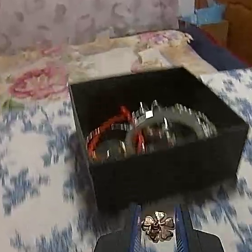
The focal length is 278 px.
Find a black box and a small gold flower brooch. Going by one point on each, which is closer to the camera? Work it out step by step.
Black box: at (159, 132), depth: about 27.0 cm
Small gold flower brooch: at (158, 226), depth: about 12.9 cm
Compare the depths: 12.9 < 27.0
Closer to the camera: small gold flower brooch
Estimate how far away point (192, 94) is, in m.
0.291
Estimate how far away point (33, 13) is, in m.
1.680
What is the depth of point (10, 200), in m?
0.217
